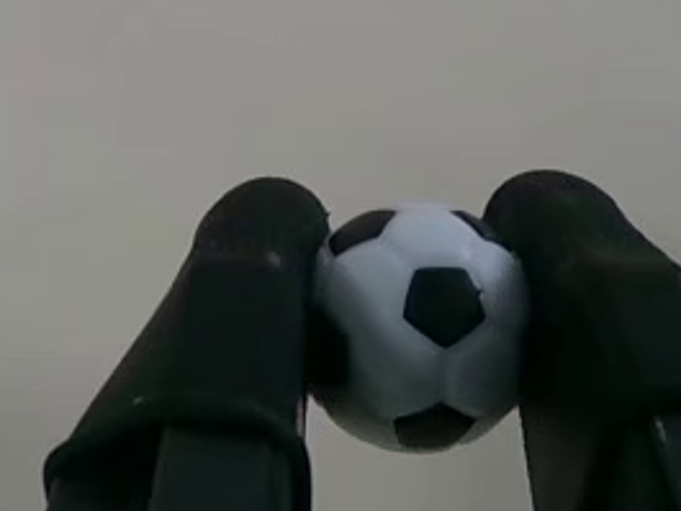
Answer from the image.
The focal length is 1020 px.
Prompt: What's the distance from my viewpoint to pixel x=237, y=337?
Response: 6.9 centimeters

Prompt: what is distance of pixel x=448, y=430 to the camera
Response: 8.0 centimeters

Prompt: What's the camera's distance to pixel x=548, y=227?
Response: 8.3 centimeters

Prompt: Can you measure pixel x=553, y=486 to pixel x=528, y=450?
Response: 0.8 centimeters

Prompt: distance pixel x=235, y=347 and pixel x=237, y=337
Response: 0.1 centimeters

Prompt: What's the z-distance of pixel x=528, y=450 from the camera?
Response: 8.3 centimeters

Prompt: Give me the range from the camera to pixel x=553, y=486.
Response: 7.5 centimeters

